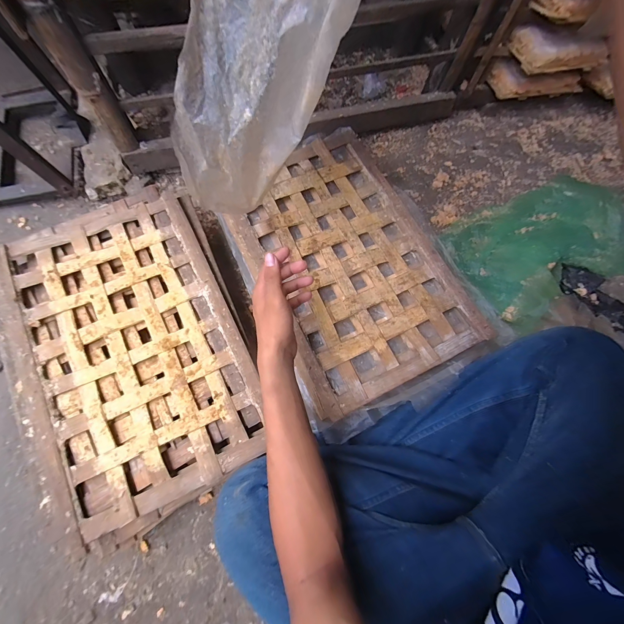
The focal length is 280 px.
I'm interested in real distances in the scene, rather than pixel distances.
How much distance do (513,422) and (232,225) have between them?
1.950ft

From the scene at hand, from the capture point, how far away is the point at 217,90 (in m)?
0.341

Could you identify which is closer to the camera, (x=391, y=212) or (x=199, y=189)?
(x=199, y=189)

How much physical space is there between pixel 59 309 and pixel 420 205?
80.7cm

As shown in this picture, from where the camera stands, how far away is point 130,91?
760 mm

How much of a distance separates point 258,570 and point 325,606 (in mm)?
103

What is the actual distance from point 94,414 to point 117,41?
2.048 ft

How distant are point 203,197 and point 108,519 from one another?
49.8 centimetres

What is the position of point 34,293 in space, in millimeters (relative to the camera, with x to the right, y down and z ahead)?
(-510, -33, 513)

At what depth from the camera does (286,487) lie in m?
0.298

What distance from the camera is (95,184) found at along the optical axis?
2.165 feet

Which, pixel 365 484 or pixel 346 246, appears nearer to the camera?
pixel 365 484

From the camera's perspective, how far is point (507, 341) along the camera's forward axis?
526mm

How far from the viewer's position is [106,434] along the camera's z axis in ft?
1.421

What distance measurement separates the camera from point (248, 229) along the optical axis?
0.566 meters

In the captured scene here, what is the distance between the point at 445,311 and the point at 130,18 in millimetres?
1155

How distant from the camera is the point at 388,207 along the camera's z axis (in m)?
0.599

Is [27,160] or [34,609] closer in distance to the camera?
[34,609]

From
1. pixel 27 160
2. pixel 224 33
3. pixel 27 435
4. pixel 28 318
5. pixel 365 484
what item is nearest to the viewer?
pixel 224 33

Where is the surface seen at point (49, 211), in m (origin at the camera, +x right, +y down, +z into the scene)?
(-0.640, -0.243, 0.688)

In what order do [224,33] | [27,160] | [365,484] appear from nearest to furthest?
[224,33] < [365,484] < [27,160]

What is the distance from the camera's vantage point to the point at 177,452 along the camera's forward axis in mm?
445

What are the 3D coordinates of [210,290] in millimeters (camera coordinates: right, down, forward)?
(-186, -39, 517)
